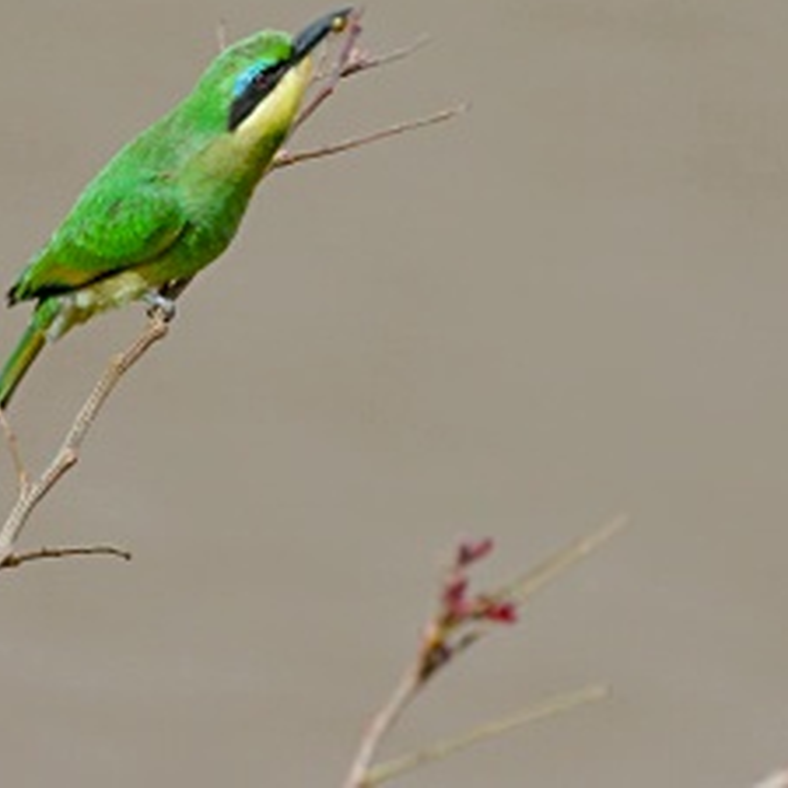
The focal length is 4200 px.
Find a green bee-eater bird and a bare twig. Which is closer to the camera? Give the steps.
Green bee-eater bird: at (166, 197), depth ≈ 122.8 cm
Bare twig: at (365, 138), depth ≈ 108.6 cm
Compare the depths: 108.6 < 122.8
Answer: bare twig
